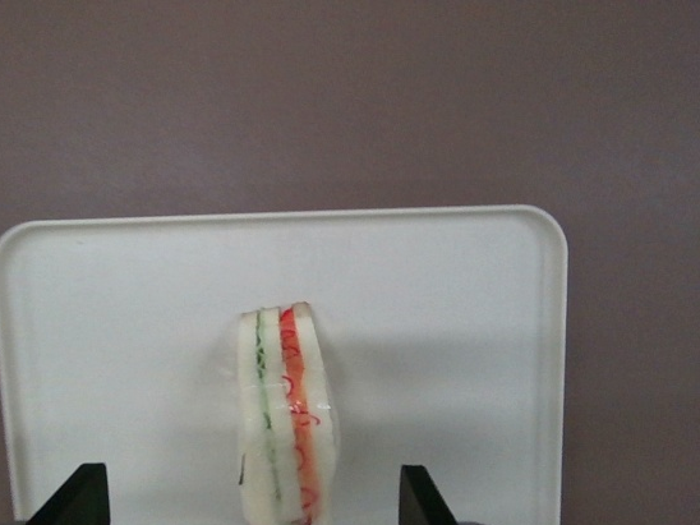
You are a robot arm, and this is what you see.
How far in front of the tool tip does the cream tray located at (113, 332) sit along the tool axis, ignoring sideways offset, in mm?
163 millimetres
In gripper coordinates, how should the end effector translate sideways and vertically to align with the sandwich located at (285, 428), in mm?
8 millimetres right / 26 millimetres down
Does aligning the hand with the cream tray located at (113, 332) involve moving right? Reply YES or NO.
NO
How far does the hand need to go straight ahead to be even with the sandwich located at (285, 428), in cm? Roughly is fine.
10 centimetres
